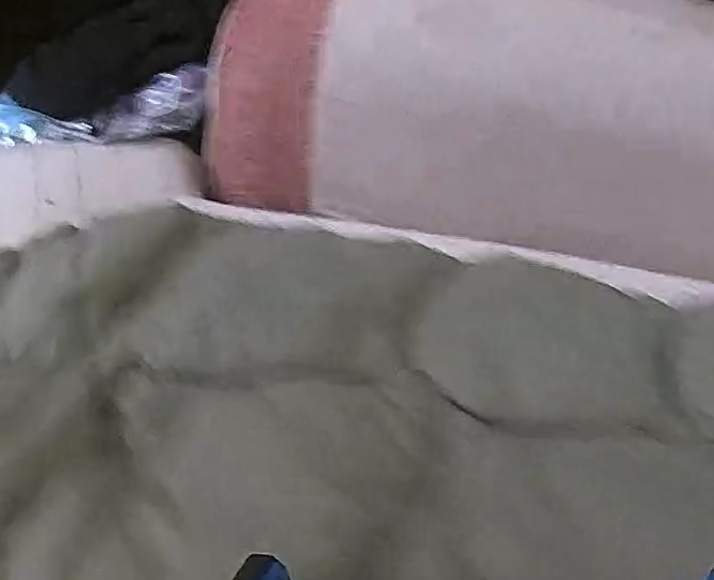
Question: Taking 100 centimetres as the threshold, is the surface at [340, 153] beyond it from the camera? (Y/N)
Answer: N

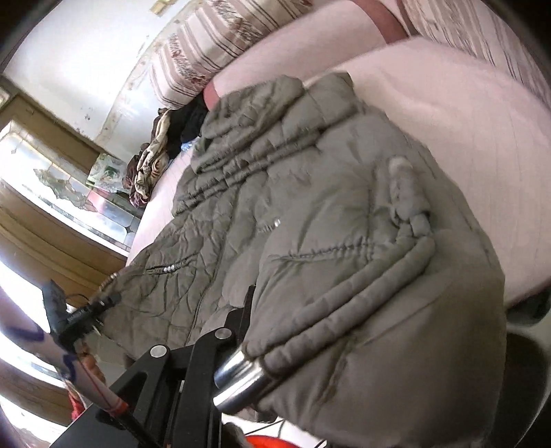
Question: Taking 20 centimetres as the threshold, is the surface at [249, 161] beyond it from the camera? (Y/N)
Answer: Y

